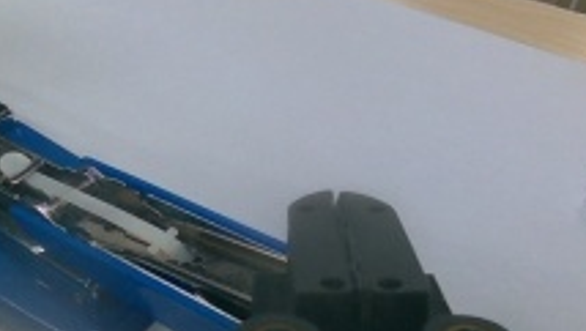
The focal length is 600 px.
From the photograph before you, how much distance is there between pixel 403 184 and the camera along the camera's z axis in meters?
0.199

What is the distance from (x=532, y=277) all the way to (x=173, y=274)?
10.6 cm

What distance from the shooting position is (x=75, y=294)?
14.1 centimetres

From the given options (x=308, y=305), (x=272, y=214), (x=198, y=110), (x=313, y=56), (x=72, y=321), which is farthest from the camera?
(x=313, y=56)

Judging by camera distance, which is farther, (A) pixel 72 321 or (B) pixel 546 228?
(B) pixel 546 228

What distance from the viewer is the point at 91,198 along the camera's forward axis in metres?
0.142

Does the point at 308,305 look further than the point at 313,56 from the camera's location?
No

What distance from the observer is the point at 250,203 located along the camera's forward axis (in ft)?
0.621

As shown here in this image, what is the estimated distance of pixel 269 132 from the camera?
0.715 ft

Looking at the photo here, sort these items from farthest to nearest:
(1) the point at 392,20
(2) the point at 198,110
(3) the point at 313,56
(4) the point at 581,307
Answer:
(1) the point at 392,20
(3) the point at 313,56
(2) the point at 198,110
(4) the point at 581,307

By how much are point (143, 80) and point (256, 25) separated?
0.065 m

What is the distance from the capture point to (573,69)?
0.263 meters

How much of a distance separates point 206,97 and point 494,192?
0.112m

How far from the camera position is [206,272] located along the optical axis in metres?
0.124

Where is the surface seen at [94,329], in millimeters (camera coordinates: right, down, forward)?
(-47, 39, 138)

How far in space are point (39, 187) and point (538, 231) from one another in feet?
0.476

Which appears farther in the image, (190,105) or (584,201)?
(190,105)

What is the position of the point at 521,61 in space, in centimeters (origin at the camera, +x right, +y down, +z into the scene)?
(10.0, -4.5, 26.6)

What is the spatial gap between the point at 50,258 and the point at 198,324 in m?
0.050

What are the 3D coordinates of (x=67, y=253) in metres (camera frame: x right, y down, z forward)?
(-0.053, 0.021, 0.137)

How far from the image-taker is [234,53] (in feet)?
0.850

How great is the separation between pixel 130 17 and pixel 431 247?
0.180 metres

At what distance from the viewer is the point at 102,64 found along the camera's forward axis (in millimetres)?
248
